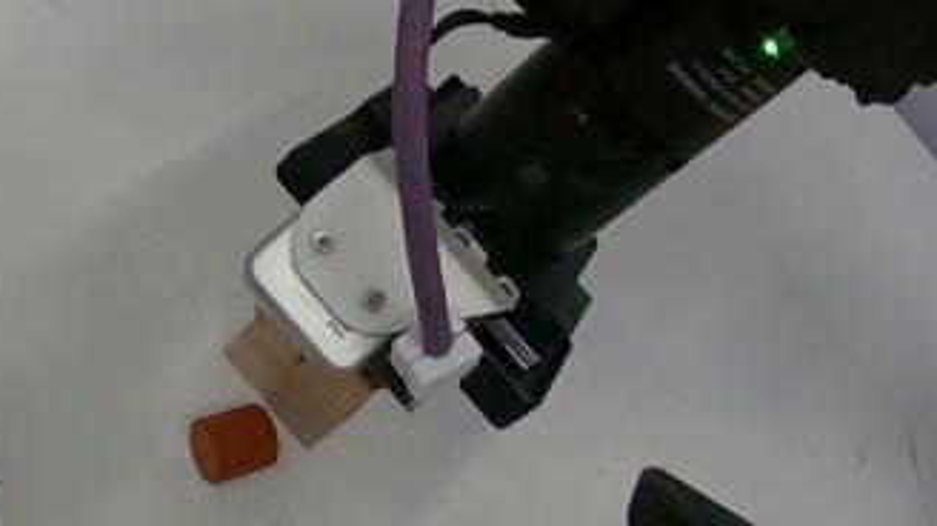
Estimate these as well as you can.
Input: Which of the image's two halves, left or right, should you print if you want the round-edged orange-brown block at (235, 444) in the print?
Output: left
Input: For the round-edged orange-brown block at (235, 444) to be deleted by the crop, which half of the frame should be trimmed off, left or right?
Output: left
